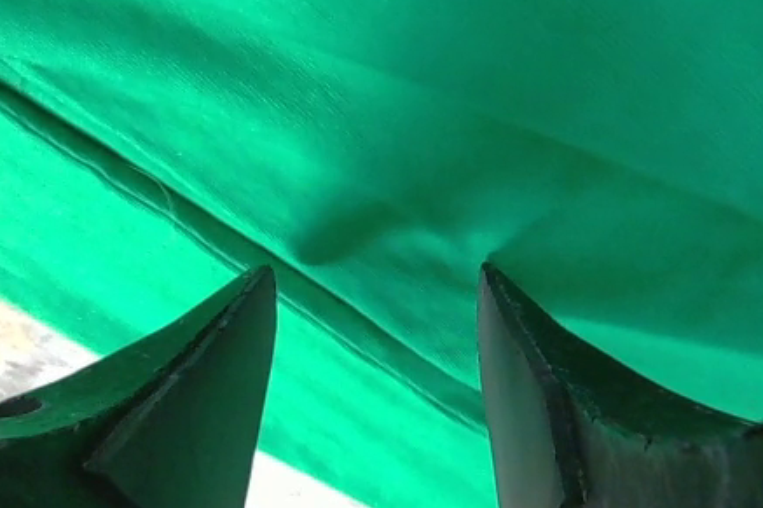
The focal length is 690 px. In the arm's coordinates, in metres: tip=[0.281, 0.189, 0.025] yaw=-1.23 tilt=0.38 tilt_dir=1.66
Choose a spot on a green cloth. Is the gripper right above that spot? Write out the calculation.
Green cloth: at (371, 39)
Where the gripper would land: (390, 250)
Error right in the image: about -0.003 m
Error up in the image: about 0.054 m
Image right, in the arm's axes = (cos(yaw), sin(yaw)) = (cos(-1.23), sin(-1.23)) = (0.334, -0.942)
Image up, in the arm's axes = (-sin(yaw), cos(yaw)) = (0.942, 0.334)
Move = error right * image right + error up * image up = -0.003 * (0.334, -0.942) + 0.054 * (0.942, 0.334) = (0.050, 0.021) m
New position = tip + move = (0.281, 0.189) + (0.050, 0.021) = (0.331, 0.210) m
Length of the move = sqrt(0.050^2 + 0.021^2) = 0.054 m
Lined up (within 0.02 m)? 0.054 >= 0.02, so no
